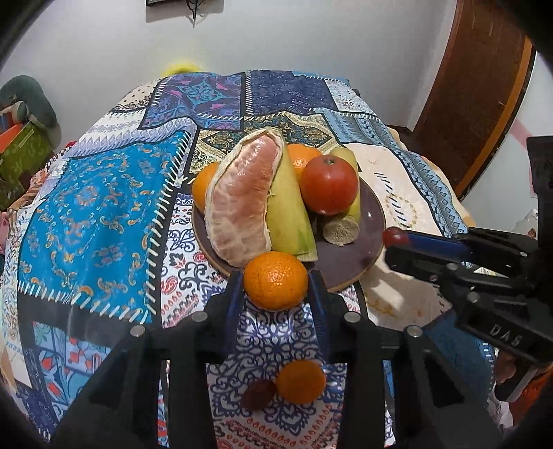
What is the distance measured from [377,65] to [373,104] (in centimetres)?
36.6

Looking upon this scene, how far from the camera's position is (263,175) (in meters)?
0.147

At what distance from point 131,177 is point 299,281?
0.778 ft

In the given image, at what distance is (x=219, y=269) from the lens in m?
0.156

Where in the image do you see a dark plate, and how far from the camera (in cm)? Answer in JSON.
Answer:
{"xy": [359, 256], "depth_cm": 17.8}

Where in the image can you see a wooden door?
[484,86]

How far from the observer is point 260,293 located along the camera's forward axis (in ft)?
0.340

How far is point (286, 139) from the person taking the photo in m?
0.322

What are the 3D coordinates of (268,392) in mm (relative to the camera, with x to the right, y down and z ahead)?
(-6, 114, 109)

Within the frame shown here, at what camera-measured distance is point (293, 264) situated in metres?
0.113

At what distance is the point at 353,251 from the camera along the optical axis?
186 millimetres

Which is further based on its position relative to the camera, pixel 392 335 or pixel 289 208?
pixel 289 208

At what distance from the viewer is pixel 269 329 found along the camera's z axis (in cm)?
14.9

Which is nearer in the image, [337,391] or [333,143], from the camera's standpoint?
[337,391]

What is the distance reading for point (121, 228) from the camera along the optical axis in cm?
18.0

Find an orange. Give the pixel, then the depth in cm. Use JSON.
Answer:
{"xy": [275, 284], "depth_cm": 10.4}

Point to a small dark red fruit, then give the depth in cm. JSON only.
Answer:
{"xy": [395, 236], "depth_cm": 13.1}

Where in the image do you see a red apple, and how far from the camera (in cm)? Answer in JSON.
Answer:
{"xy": [329, 185], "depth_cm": 14.9}

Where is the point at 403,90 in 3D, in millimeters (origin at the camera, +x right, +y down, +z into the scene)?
(1149, -1197, 1394)

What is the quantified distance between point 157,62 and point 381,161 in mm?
1207

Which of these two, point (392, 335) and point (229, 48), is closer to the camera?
point (392, 335)

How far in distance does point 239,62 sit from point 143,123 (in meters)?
0.988
